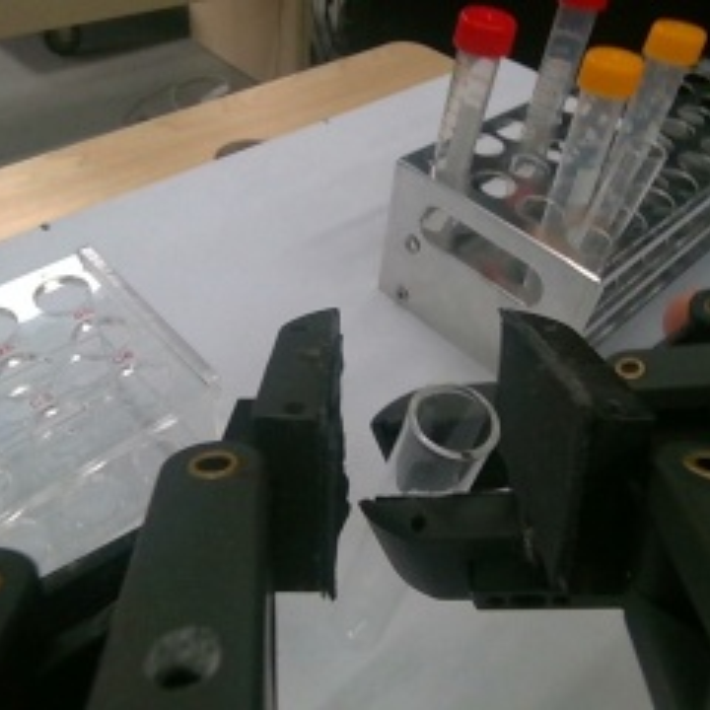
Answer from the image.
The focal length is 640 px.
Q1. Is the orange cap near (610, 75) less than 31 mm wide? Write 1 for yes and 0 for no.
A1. 1

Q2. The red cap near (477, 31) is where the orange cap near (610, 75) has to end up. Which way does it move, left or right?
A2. Left.

